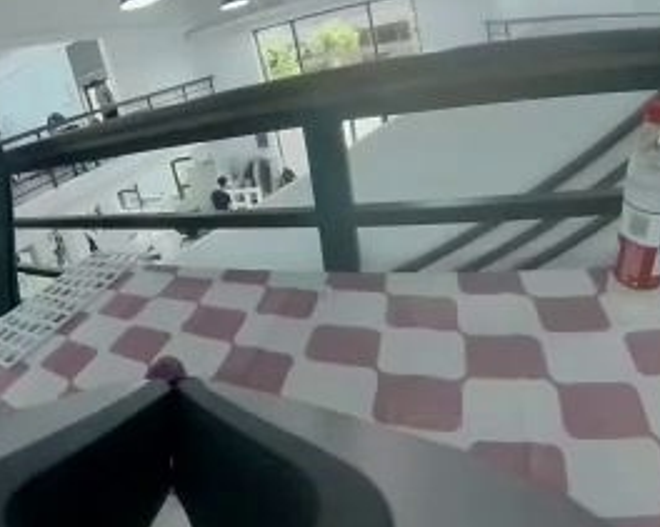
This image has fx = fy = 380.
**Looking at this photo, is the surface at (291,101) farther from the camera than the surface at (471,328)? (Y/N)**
Y

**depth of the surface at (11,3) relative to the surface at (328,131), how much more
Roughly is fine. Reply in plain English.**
222 centimetres.

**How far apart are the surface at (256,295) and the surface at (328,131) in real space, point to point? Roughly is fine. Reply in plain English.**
About 28 centimetres.

